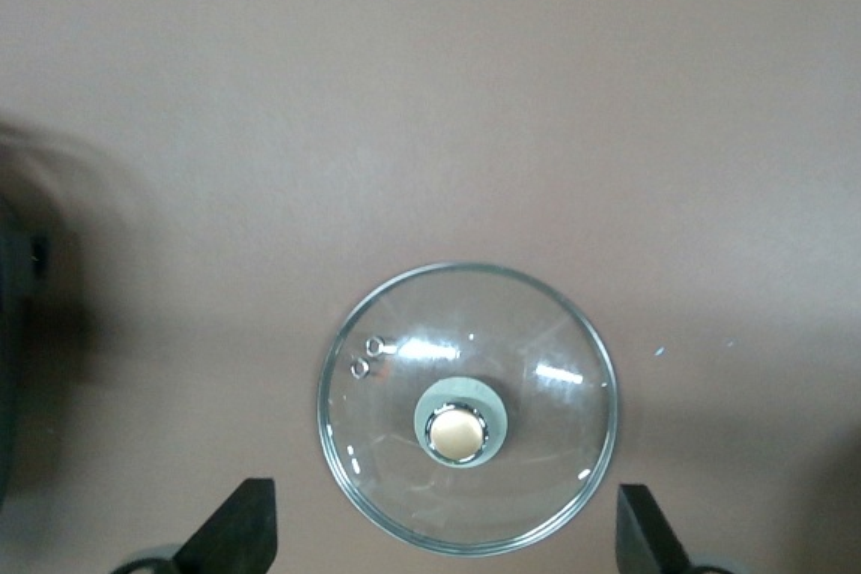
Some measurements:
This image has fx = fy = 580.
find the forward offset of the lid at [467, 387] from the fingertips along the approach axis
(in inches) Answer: Roughly 11in
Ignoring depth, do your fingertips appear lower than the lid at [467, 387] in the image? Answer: Yes
